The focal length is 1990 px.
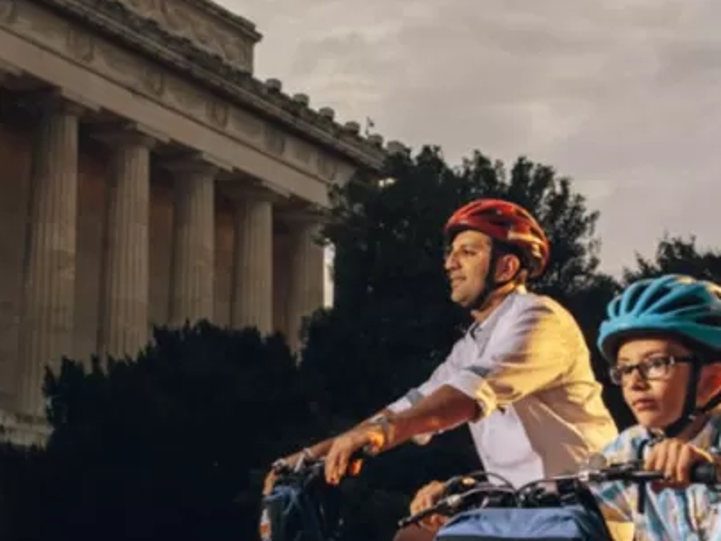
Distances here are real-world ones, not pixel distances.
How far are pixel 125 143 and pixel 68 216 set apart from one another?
3862mm

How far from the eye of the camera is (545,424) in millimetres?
6516

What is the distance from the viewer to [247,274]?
6610 cm

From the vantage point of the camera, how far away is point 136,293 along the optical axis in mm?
59065

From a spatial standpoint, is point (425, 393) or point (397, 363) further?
point (397, 363)

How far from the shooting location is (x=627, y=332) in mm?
5336

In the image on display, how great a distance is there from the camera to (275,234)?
69741 millimetres

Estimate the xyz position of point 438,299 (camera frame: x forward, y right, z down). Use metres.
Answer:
(41.66, 1.64, 0.60)

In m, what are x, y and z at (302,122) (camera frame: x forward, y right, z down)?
(66.56, -1.92, -4.93)

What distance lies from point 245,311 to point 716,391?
198 feet

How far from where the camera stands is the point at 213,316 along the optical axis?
211 feet

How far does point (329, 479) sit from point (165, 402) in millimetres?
32536

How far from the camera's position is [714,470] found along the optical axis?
4681mm

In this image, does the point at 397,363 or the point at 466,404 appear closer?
the point at 466,404

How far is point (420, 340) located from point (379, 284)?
614 cm

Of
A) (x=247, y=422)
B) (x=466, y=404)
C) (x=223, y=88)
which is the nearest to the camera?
(x=466, y=404)

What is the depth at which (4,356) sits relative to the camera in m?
58.0

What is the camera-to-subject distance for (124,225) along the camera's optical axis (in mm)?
59297

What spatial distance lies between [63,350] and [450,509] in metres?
51.6

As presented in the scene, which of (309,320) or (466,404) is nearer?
(466,404)

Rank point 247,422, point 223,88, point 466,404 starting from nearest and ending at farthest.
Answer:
point 466,404, point 247,422, point 223,88

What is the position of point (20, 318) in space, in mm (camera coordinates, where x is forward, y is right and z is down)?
(58108, -9862, 1413)

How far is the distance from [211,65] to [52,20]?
6970 millimetres
